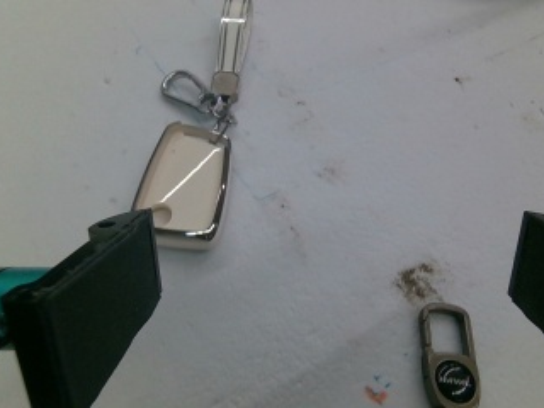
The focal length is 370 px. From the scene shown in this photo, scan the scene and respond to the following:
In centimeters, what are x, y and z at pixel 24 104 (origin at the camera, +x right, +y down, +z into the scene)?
(-14.1, -5.7, 22.1)

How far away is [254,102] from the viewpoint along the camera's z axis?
0.227 metres

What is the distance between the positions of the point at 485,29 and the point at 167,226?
28.4 cm

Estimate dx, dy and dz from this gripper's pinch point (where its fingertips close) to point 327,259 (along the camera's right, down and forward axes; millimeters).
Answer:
(9, 19, 62)

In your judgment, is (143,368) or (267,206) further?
(267,206)

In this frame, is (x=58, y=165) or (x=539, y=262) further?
(x=58, y=165)

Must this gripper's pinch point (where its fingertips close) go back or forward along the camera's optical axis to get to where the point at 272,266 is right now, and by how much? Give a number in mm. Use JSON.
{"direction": "forward", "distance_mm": 59}

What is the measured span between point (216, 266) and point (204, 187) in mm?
38

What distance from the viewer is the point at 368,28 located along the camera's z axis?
0.896 feet

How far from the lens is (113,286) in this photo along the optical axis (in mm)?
76

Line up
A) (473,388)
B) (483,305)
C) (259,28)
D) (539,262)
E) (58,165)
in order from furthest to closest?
(259,28) → (58,165) → (483,305) → (473,388) → (539,262)

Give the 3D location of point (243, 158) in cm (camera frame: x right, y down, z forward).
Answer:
(-1.5, -2.5, 20.4)

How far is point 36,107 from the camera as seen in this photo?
220mm

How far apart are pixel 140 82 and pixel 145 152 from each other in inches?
2.22

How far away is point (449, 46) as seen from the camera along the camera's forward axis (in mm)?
266

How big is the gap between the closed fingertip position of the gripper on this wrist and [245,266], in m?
0.069

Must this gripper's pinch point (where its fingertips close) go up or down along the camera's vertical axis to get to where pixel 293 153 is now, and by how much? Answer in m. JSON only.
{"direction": "up", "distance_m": 0.036}

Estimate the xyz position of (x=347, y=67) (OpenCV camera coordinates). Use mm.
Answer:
(52, -93, 249)

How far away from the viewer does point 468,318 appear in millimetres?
155

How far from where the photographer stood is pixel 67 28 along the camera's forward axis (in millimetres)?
260

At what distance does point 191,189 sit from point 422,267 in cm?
11.7

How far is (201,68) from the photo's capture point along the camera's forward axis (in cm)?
24.2

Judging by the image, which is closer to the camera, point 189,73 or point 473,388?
point 473,388

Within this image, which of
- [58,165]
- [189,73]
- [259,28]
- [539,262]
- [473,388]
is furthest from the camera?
[259,28]

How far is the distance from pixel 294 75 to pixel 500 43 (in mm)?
168

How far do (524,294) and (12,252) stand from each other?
7.83 inches

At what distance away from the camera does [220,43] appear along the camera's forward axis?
0.242 meters
